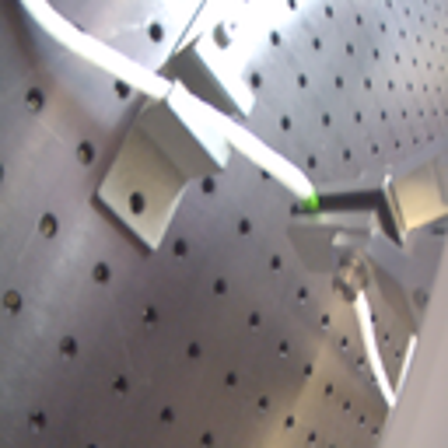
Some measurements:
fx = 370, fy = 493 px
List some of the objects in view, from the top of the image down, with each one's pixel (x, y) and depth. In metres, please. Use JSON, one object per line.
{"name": "white cable", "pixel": [50, 19], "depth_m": 0.110}
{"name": "metal angle bracket", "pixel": [204, 64], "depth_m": 0.127}
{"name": "metal angle bracket", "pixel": [169, 141], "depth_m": 0.135}

